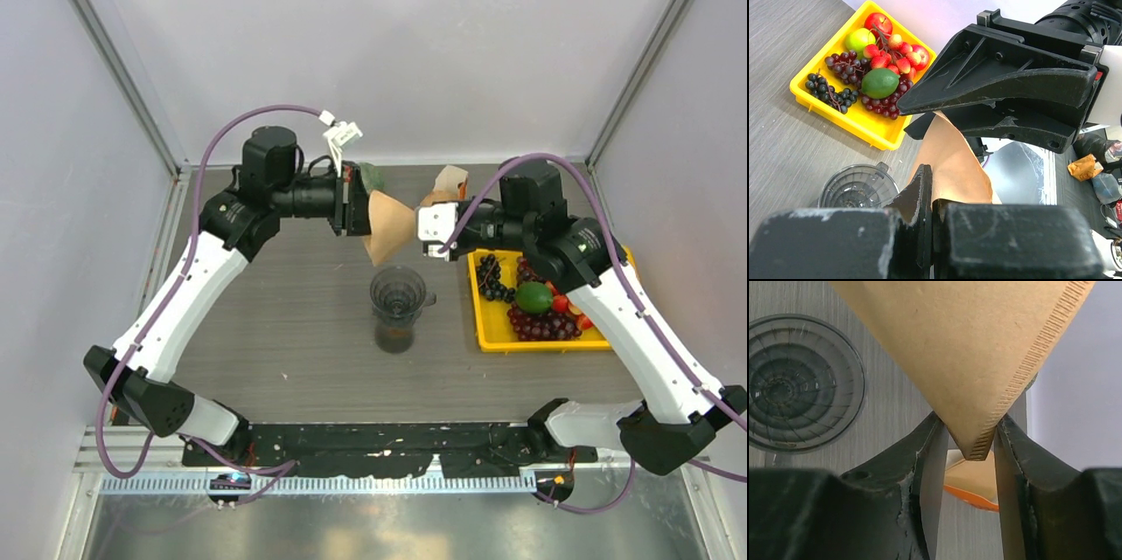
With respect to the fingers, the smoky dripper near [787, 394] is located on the left.
